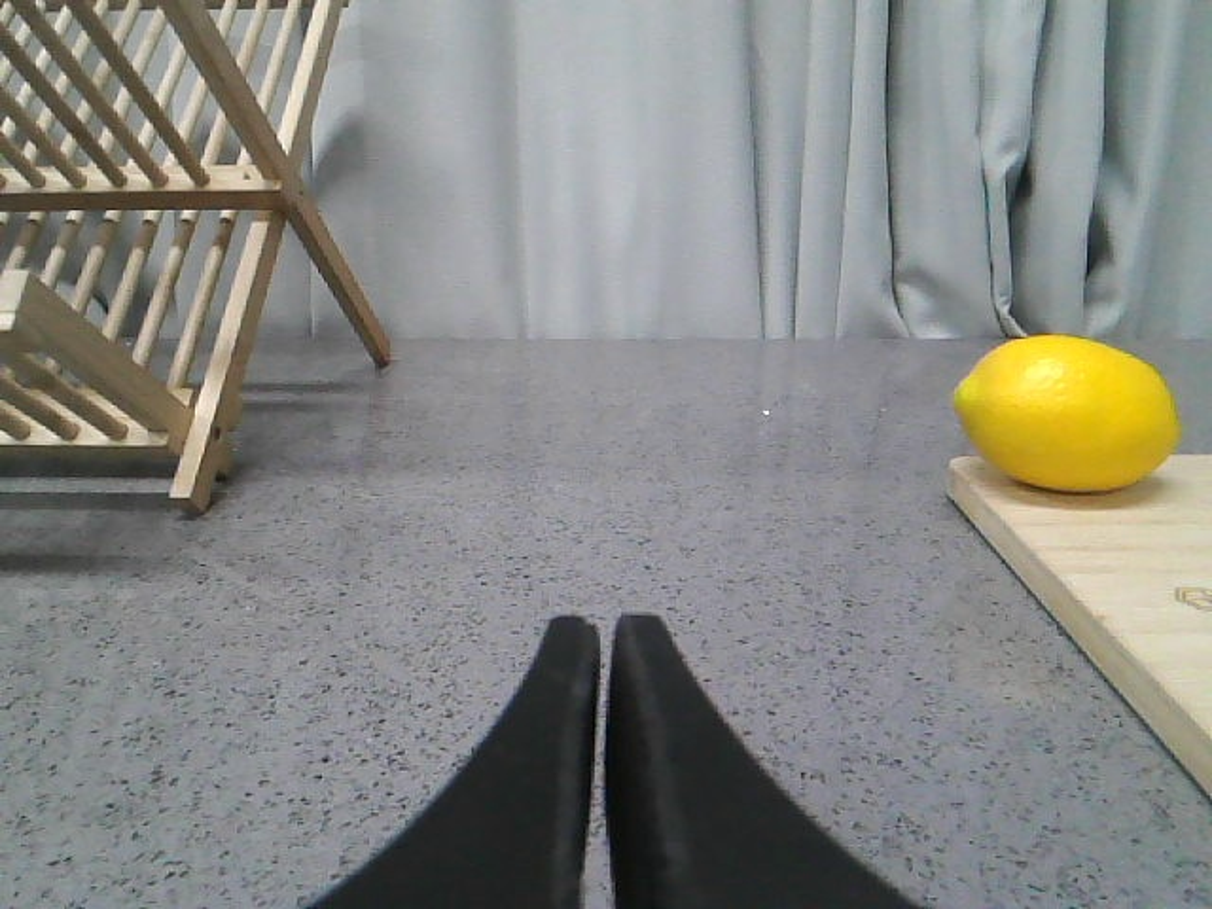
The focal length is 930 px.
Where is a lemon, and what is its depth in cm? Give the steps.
Pixel: (1067, 411)
Edge pixels: (1056, 489), (1078, 338)
Apparent span = sqrt((1078 - 1056)**2 + (489 - 338)**2) = 153 px
Actual span ~ 6.3 cm
Distance from the camera = focal length * actual span / apparent span = 930 * 6.3 / 153 = 38.3 cm
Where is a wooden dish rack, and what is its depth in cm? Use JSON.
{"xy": [158, 114], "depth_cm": 45.4}
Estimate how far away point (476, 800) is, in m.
0.074
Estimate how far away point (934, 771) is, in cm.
26.0
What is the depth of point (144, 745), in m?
0.277
